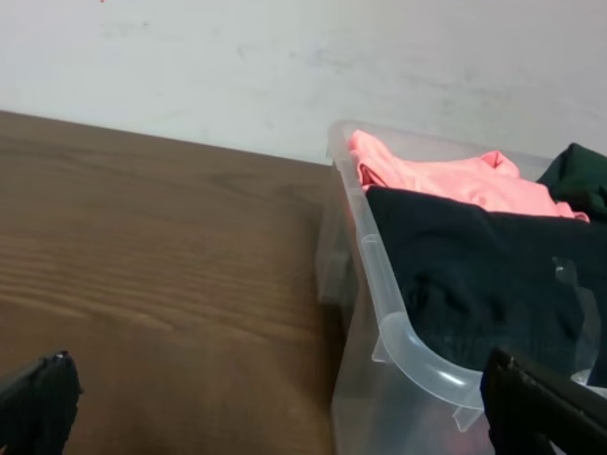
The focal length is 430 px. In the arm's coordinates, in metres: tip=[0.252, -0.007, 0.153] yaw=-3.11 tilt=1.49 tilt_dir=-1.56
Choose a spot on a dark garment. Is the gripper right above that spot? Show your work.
Dark garment: at (488, 299)
Spot straight below the gripper: below the image
Error right in the image ≈ 0.114 m
Error up in the image ≈ 0.089 m
Image right, in the arm's axes = (cos(yaw), sin(yaw)) = (cos(-3.11), sin(-3.11)) = (-1.000, -0.032)
Image up, in the arm's axes = (-sin(yaw), cos(yaw)) = (0.032, -1.000)
Move = error right * image right + error up * image up = 0.114 * (-1.000, -0.032) + 0.089 * (0.032, -1.000) = (-0.111, -0.093) m
New position = tip + move = (0.252, -0.007) + (-0.111, -0.093) = (0.141, -0.100) m
Length of the move = sqrt((-0.111)^2 + (-0.093)^2) = 0.145 m
Lined up (within 0.02 m)? 0.145 >= 0.02, so no
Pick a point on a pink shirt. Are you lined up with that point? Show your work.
Pink shirt: at (480, 180)
Spot straight below the gripper: below the image
Error right in the image ≈ 0.167 m
Error up in the image ≈ 0.224 m
Image right, in the arm's axes = (cos(yaw), sin(yaw)) = (cos(-3.11), sin(-3.11)) = (-1.000, -0.032)
Image up, in the arm's axes = (-sin(yaw), cos(yaw)) = (0.032, -1.000)
Move = error right * image right + error up * image up = 0.167 * (-1.000, -0.032) + 0.224 * (0.032, -1.000) = (-0.160, -0.229) m
New position = tip + move = (0.252, -0.007) + (-0.160, -0.229) = (0.092, -0.236) m
Length of the move = sqrt((-0.160)^2 + (-0.229)^2) = 0.279 m
Lined up (within 0.02 m)? 0.279 >= 0.02, so no
